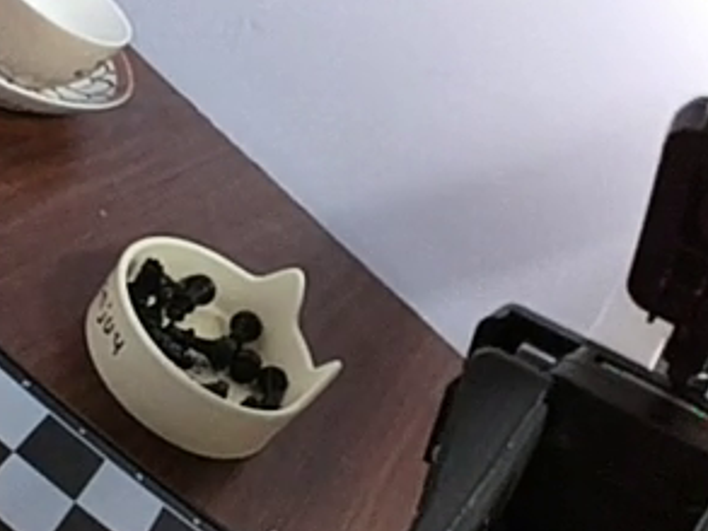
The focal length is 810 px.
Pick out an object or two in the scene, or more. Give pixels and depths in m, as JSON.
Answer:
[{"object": "cream bowl", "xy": [141, 370], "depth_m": 0.381}]

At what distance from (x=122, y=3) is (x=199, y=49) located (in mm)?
109

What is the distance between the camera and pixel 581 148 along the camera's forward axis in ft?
2.31

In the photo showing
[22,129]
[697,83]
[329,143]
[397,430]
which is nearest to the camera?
[22,129]

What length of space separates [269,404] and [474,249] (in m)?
0.36

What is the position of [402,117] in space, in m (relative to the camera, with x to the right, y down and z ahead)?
(0.044, -0.138, 0.745)

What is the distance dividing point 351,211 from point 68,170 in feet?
1.06

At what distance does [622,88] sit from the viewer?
0.68 m

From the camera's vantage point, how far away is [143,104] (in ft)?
2.19

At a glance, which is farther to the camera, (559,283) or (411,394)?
(559,283)

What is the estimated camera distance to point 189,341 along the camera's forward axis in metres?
0.43

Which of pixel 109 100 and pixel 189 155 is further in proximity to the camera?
pixel 189 155

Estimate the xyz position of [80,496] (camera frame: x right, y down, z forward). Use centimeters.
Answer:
(-11.1, 9.3, 30.9)

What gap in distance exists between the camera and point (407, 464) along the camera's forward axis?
530mm

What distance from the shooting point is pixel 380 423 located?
546 millimetres

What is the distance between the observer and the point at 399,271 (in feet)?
2.55

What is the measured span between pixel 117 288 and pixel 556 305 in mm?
464

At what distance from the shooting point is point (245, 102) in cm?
78.6
